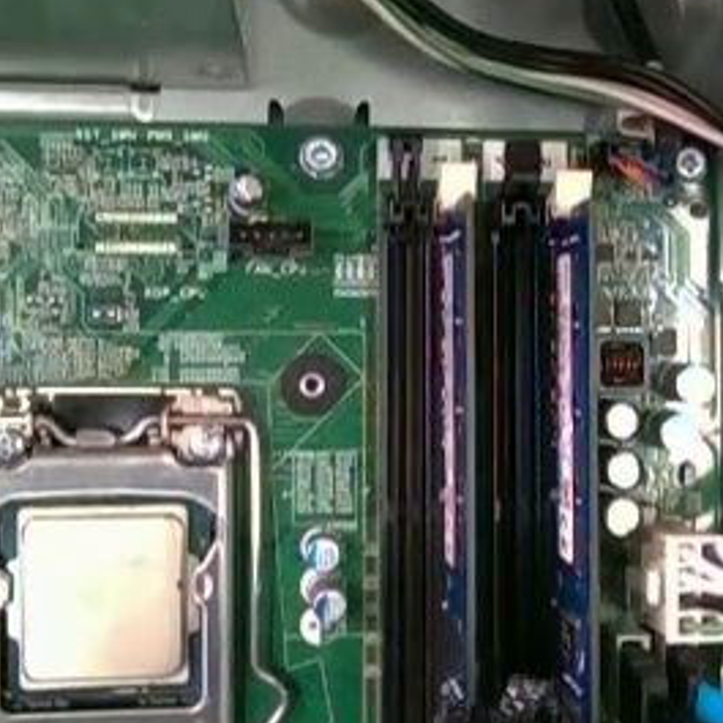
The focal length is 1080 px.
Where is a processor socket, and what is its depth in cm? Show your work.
Position in the image: (105, 596)
Opposite edges: (99, 506), (99, 686)
Size in the image = 686 - 506 = 180 px
Actual size ~ 3.2 cm
Depth = focal length * actual size / size in the image = 1080 * 3.2 / 180 = 19.2 cm
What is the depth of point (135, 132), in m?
0.203
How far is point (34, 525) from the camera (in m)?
0.193
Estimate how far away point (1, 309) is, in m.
0.200
